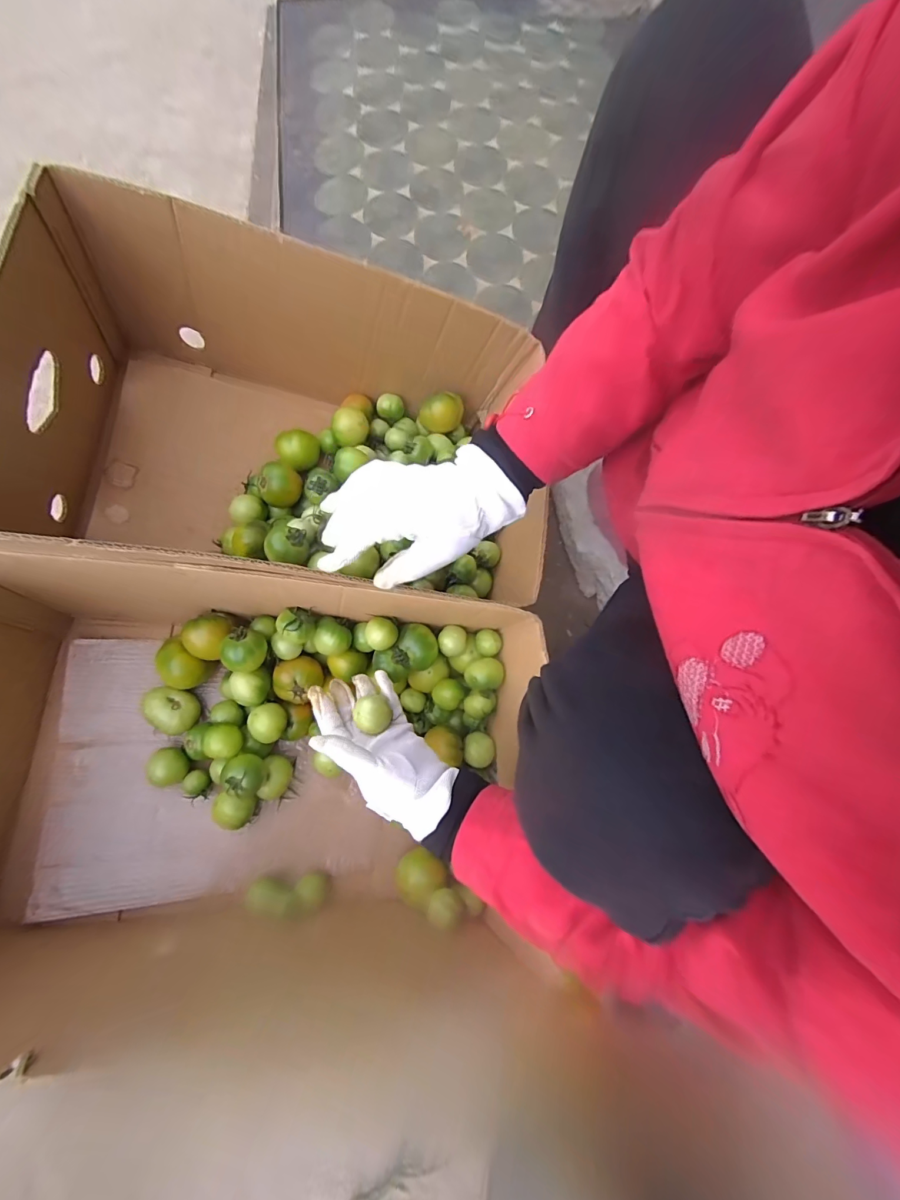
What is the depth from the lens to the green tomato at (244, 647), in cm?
46.2
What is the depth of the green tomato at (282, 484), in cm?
53.2
